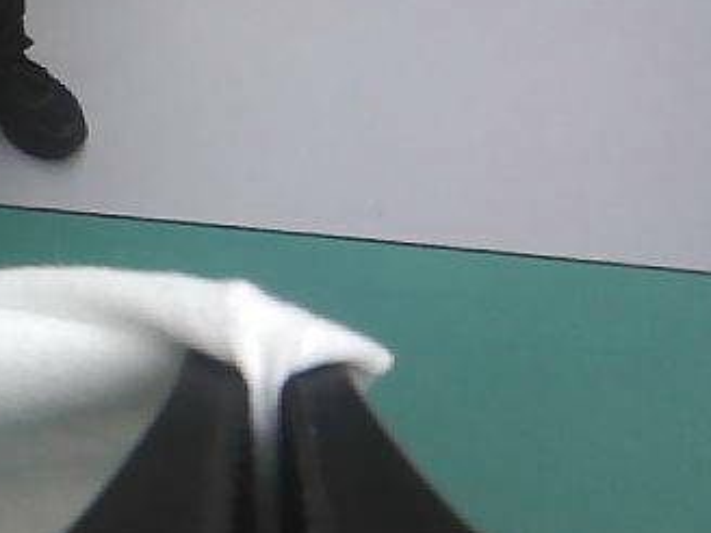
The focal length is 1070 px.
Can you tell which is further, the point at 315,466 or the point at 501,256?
the point at 501,256

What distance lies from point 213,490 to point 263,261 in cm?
45.2

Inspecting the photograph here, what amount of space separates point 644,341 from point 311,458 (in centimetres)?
47.9

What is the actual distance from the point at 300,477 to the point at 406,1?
151.5 centimetres

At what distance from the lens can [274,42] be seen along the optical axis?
1.457 m

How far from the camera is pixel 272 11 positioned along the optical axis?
58.67 inches

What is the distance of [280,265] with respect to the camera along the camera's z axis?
0.538 m

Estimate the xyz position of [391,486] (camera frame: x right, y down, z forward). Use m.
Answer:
(0.003, 0.017, 0.089)

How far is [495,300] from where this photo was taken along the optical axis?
1.799 ft

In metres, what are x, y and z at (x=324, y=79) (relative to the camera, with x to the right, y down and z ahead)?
(-0.041, -0.253, 1.436)

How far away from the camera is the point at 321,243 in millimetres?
551

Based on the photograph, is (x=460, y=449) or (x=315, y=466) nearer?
(x=315, y=466)

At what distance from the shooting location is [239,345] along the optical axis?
0.113m

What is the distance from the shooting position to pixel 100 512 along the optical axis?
8.4cm

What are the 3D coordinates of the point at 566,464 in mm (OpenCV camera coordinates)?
(92, 86, 503)

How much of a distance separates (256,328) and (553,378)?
1.398 ft

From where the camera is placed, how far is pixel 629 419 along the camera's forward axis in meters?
0.522

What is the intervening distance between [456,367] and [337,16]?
1067mm

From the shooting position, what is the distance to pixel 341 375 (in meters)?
0.109

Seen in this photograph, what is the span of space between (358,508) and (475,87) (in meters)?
1.426
